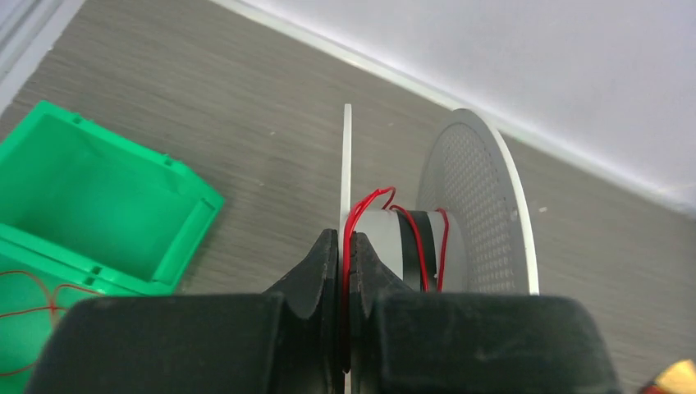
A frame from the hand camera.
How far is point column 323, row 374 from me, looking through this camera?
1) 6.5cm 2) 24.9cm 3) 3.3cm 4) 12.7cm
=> 1)
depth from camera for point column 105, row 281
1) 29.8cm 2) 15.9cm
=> 1)
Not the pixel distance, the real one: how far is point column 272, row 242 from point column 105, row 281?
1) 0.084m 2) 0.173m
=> 2)
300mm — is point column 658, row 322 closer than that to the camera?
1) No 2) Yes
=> 1)
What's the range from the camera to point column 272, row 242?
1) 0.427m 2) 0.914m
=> 1)
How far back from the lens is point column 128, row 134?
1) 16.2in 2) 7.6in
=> 1)
